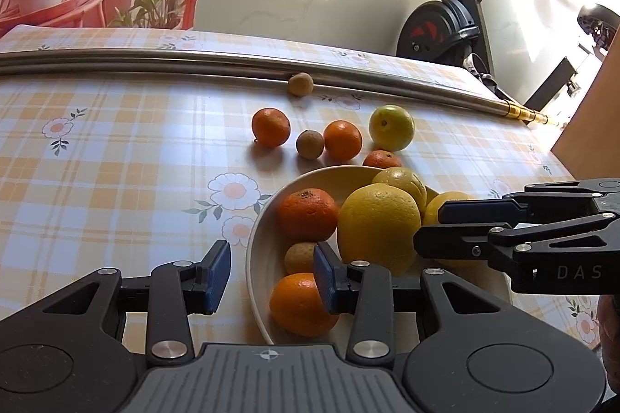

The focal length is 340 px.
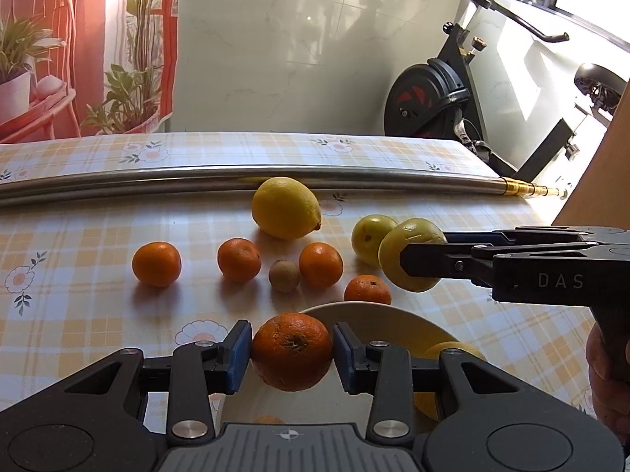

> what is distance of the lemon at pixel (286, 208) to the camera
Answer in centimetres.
29.2cm.
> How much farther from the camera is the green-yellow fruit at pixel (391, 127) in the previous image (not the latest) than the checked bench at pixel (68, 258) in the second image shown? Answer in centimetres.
6.3cm.
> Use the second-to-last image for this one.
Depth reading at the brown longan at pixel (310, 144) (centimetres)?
29.4cm.
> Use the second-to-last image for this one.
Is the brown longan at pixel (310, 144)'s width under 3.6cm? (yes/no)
Yes.
